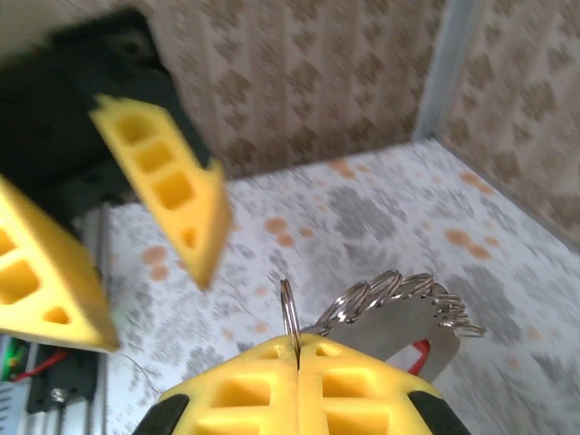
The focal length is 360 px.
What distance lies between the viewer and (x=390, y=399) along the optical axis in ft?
0.20

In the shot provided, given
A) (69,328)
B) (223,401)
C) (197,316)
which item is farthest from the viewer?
(197,316)

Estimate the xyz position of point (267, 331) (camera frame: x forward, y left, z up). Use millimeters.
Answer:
(465, 33, -150)

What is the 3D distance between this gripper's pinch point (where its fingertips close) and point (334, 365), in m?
0.02

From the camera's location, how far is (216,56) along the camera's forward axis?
1.997 feet

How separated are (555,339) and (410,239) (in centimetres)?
23.0

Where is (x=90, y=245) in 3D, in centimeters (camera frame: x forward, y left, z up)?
(57.4, 33.1, -4.6)

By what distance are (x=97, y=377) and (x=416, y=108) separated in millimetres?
806

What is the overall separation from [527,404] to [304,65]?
62.2cm

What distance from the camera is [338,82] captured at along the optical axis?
721 mm

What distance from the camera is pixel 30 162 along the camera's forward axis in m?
0.13

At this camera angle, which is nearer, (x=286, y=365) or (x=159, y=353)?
(x=286, y=365)

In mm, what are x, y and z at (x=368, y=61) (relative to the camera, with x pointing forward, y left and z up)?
(712, -153, 316)

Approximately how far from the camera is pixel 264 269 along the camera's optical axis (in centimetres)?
54.1

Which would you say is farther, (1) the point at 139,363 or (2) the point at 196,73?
(2) the point at 196,73

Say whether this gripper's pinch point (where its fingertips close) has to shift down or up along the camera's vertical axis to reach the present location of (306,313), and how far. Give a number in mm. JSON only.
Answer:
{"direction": "down", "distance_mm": 96}

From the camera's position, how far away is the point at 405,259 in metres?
0.55

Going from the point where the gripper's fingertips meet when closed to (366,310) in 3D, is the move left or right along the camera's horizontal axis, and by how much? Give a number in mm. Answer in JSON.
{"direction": "right", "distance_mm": 24}

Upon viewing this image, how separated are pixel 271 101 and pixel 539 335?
0.58m

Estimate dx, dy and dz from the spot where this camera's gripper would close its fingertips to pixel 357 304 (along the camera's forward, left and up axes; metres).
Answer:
(0.025, -0.020, 0.006)

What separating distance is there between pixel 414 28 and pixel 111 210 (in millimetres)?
682

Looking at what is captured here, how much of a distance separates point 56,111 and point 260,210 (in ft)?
1.70

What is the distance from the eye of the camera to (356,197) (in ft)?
2.18

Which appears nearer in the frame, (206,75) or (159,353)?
(159,353)

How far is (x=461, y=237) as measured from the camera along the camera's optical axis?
0.59 meters

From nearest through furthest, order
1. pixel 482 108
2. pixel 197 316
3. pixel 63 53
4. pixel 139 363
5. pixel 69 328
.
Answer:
1. pixel 69 328
2. pixel 63 53
3. pixel 139 363
4. pixel 197 316
5. pixel 482 108

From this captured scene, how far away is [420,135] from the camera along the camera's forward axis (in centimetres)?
87.8
